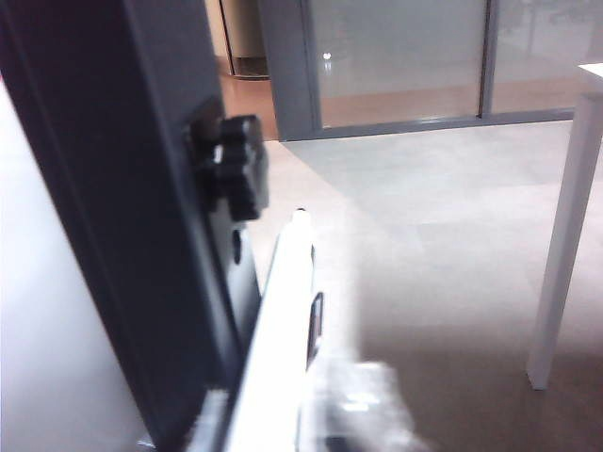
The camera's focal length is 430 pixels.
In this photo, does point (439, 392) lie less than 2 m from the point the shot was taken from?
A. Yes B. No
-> A
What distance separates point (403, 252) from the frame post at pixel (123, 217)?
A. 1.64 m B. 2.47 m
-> A
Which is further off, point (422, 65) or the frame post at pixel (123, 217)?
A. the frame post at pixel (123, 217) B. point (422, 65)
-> B
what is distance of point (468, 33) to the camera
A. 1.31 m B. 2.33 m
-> B
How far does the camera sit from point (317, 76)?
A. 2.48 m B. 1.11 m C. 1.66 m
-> A
